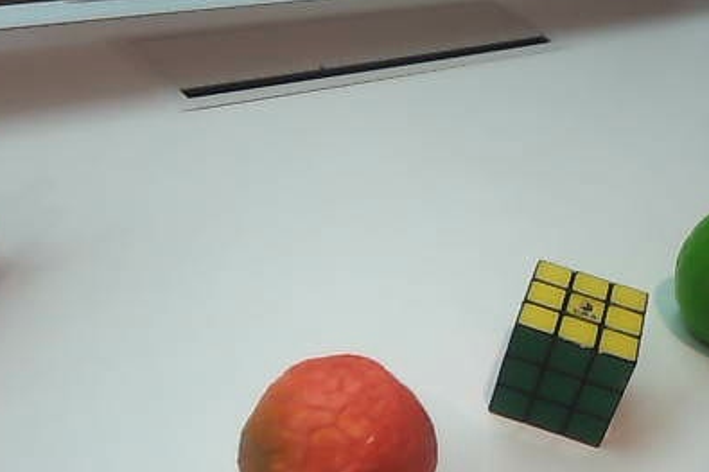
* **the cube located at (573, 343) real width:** 5.6 cm
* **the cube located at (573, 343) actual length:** 7.9 cm
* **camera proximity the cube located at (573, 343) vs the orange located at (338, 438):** the orange
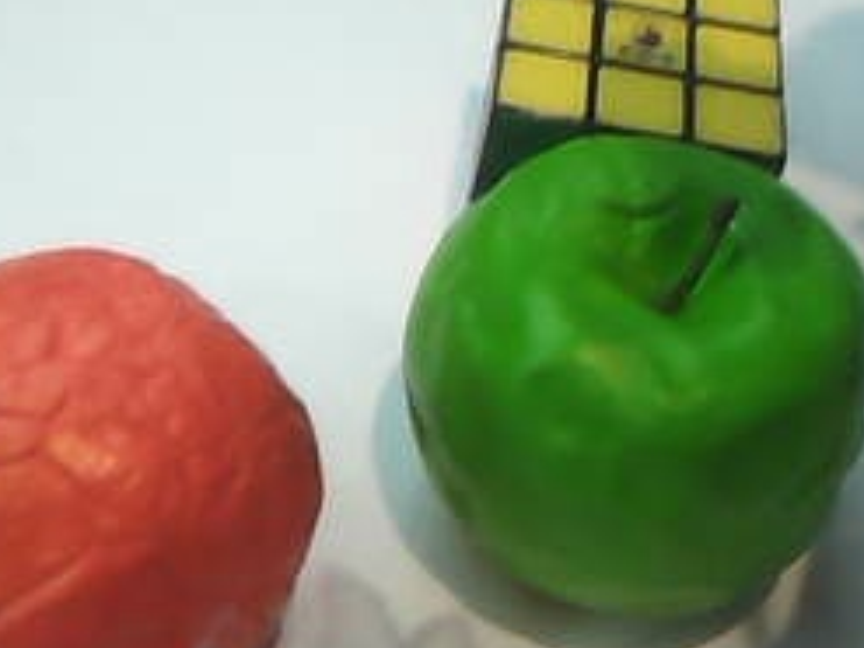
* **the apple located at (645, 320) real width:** 7.4 cm
